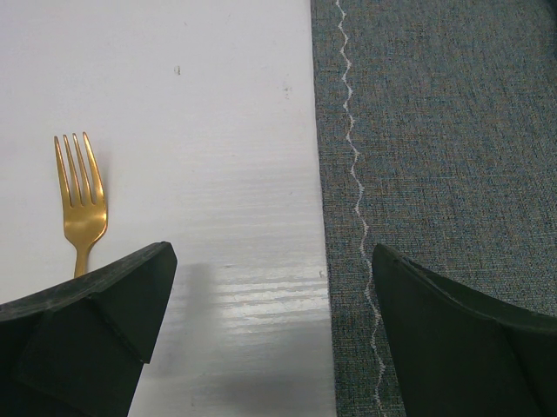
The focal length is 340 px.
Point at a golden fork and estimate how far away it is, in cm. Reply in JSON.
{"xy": [83, 209], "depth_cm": 19.6}
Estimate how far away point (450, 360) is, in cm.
8.1
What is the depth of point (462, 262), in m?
0.181
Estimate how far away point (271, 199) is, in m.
0.199
